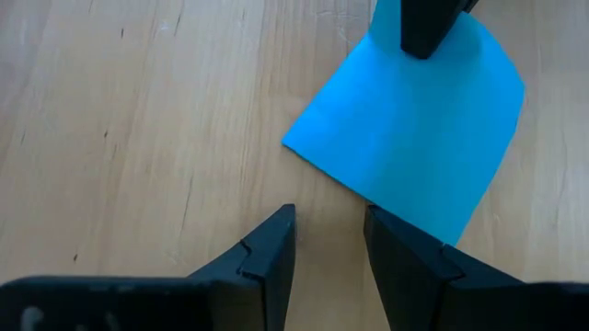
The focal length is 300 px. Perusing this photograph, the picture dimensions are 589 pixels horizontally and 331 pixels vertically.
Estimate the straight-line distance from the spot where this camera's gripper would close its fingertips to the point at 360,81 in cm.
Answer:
5.3

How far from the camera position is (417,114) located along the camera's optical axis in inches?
4.23

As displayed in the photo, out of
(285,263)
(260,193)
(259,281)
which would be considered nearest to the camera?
(259,281)

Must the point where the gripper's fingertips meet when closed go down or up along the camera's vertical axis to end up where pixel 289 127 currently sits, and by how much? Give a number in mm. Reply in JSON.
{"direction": "up", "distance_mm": 34}

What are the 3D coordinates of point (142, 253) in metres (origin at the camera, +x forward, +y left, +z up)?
(0.098, 0.051, -0.028)

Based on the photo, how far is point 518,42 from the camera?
4.49 inches

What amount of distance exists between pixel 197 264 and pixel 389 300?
61 millimetres

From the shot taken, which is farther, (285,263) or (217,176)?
(217,176)

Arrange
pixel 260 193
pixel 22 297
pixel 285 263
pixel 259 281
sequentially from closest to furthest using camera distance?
1. pixel 22 297
2. pixel 259 281
3. pixel 285 263
4. pixel 260 193

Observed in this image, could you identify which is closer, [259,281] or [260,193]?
[259,281]

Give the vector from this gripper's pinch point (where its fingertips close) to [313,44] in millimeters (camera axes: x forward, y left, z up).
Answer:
(3, 4, 66)

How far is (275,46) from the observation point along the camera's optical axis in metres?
0.112

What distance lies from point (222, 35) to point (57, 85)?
0.065m

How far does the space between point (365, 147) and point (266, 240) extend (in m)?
0.050

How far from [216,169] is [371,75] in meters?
0.066

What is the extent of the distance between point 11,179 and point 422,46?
0.505ft

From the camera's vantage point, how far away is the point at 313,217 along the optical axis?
0.101 meters

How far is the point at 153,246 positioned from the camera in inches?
3.86

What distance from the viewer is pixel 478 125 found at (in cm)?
10.7

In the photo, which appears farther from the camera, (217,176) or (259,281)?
(217,176)

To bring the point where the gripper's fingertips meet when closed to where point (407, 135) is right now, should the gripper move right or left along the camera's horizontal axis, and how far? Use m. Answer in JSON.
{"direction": "right", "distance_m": 0.029}

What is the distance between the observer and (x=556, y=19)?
0.118 meters

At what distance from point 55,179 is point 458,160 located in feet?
0.466

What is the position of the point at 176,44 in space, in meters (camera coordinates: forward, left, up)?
(0.113, 0.046, 0.047)

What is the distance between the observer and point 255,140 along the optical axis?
4.15 inches

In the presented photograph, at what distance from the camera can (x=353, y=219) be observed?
3.99 inches

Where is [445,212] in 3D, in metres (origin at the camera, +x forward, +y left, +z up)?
(0.102, -0.051, -0.015)
